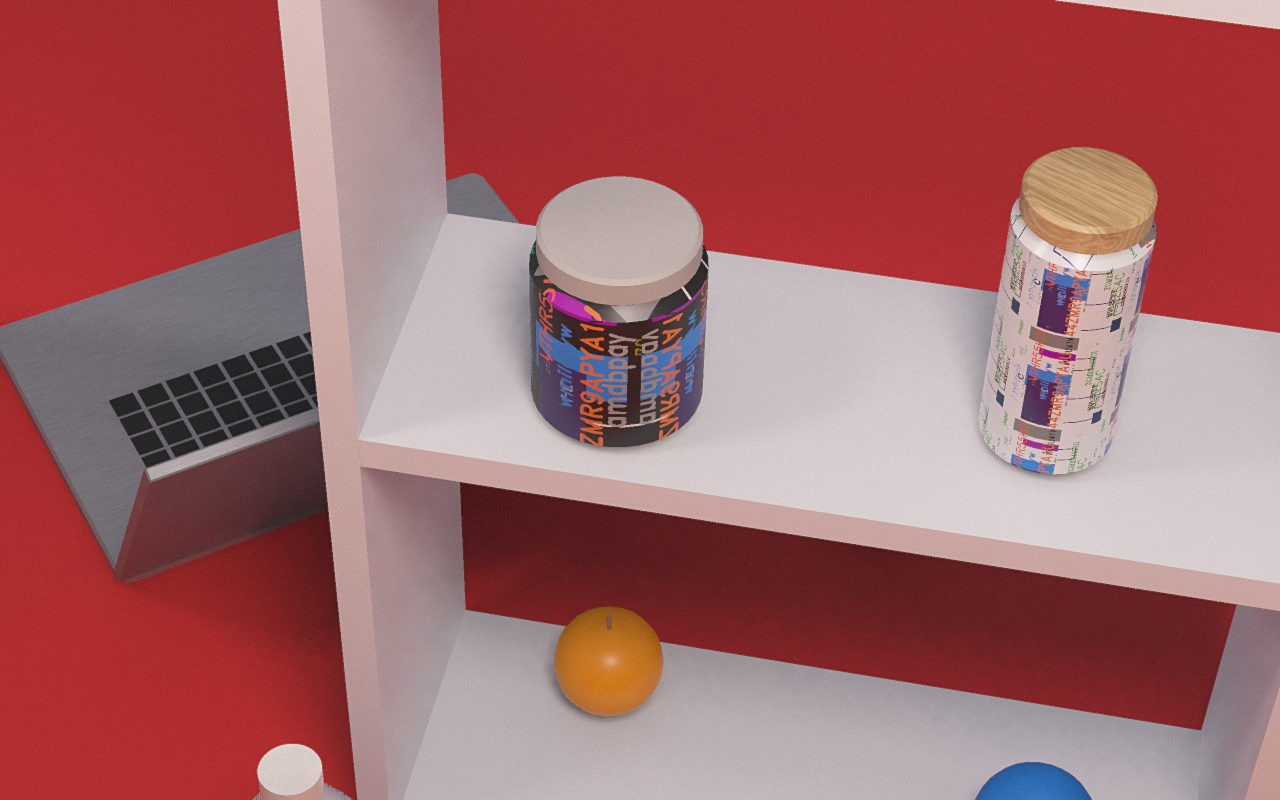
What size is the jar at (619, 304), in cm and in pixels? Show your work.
Physical size ≈ 12.0 cm
Edge pixels: (619, 177), (619, 446)
Size in the image = 446 − 177 = 269 px
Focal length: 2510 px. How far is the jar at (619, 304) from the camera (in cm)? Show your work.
Distance from the camera = focal length × physical size / size in the image = 2510 × 12.0 / 269 = 112.0 cm
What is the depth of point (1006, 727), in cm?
140.4
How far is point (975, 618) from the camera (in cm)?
148.4
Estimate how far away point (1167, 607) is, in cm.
149.3
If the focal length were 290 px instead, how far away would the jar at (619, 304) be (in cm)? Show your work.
Distance from the camera = focal length × physical size / size in the image = 290 × 12.0 / 269 = 12.9 cm
